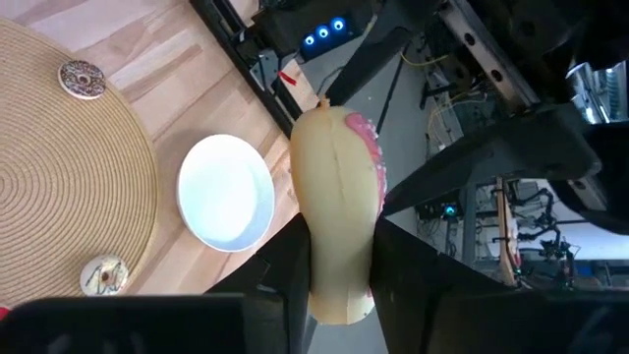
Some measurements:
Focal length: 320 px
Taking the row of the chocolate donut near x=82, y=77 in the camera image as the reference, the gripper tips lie below it.
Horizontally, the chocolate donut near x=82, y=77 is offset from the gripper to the left.
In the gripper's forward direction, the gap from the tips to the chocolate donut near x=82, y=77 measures 307 millimetres.
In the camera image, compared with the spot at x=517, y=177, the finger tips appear lower.
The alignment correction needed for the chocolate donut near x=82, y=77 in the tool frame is 292 millimetres to the left and 32 millimetres up.
